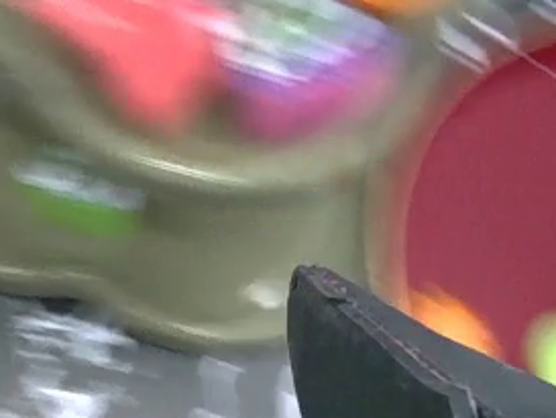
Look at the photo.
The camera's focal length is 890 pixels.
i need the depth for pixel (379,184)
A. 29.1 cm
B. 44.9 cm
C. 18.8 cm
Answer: B
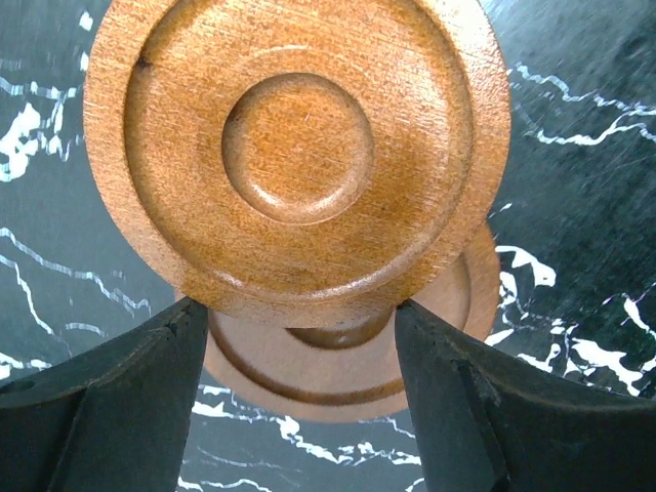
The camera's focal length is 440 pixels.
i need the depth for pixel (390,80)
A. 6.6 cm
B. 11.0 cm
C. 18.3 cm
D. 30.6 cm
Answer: B
